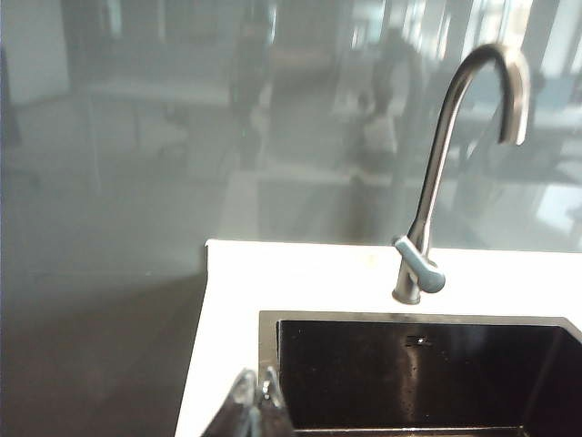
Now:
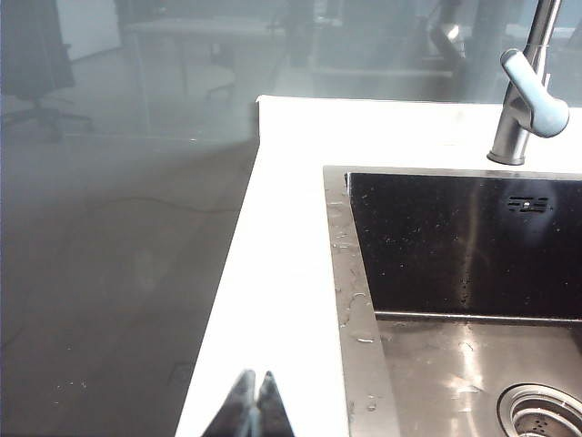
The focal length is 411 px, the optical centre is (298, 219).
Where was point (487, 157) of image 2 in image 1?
[392, 294]
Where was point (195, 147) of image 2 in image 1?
[150, 279]
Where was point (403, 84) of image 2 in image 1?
[327, 228]
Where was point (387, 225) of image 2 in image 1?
[312, 359]
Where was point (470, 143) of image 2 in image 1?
[382, 275]
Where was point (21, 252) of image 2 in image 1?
out of view
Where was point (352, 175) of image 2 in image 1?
[282, 322]
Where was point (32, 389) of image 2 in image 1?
out of view
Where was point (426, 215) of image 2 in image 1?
[343, 350]
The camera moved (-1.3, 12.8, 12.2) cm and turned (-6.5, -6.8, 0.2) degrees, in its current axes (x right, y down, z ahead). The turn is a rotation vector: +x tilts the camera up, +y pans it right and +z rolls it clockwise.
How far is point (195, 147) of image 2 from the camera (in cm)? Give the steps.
In image 1: (150, 279)
Lens distortion: small
Without the rotation = (150, 279) rotated by (6.5, 6.8, -0.2) degrees = (204, 231)
Disparity in y = 231 - 147 = 84 px
Pixels from centre = 231 - 219 = 12 px
Depth = (focal length * move down - pixels from centre * move ahead) / disparity = (411 * 12.8 - 12 * 12.2) / 84 = (5260.8 - 146.4) / 84 = 5114.4 / 84 = 60.9 cm
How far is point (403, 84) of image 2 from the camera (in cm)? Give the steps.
In image 1: (327, 228)
Lens distortion: small
Without the rotation = (327, 228) rotated by (6.5, 6.8, -0.2) degrees = (377, 181)
Disparity in y = 181 - 84 = 97 px
Pixels from centre = 181 - 219 = -38 px
Depth = (focal length * move down - pixels from centre * move ahead) / disparity = (411 * 12.8 - (-38) * 12.2) / 97 = (5260.8 - (-463.6)) / 97 = 5724.4 / 97 = 59.0 cm
